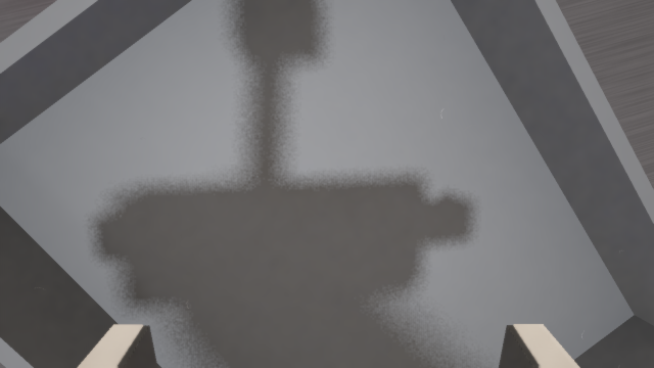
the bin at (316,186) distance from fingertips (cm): 11.1
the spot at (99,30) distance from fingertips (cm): 14.4
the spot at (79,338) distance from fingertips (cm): 13.8
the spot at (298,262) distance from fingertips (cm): 10.9
